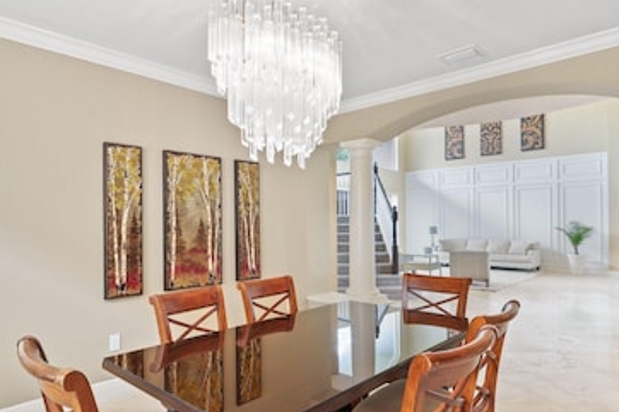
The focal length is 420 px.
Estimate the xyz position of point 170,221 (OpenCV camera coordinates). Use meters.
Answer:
(-1.14, 0.13, 3.34)

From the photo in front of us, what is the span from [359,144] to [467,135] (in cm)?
892

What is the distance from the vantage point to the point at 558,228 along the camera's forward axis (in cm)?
1075

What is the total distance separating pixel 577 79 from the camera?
10.3ft

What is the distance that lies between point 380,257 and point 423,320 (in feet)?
18.2

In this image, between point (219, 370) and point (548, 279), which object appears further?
point (548, 279)

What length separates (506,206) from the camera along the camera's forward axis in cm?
1151

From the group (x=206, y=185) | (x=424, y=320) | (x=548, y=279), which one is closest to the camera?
(x=424, y=320)

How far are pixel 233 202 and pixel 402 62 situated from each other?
5.97 ft

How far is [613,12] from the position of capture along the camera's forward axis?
273 centimetres

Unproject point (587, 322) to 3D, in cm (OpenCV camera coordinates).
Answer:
(338, 146, 540)

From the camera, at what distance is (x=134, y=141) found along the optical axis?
10.4ft

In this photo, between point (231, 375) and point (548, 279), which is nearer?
point (231, 375)

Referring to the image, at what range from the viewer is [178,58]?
10.5 ft

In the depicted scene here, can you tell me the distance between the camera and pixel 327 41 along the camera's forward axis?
85.9 inches

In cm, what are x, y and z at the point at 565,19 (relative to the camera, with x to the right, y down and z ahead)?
(155, -113, 280)

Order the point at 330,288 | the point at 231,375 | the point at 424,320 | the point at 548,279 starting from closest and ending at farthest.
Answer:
the point at 231,375
the point at 424,320
the point at 330,288
the point at 548,279

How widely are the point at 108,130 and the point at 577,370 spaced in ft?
14.0

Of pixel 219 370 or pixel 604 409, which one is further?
pixel 604 409

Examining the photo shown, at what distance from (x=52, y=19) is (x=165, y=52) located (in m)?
0.73

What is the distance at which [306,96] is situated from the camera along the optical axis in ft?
7.05

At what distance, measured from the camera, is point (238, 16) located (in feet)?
6.60

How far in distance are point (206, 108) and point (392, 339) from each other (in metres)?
2.57
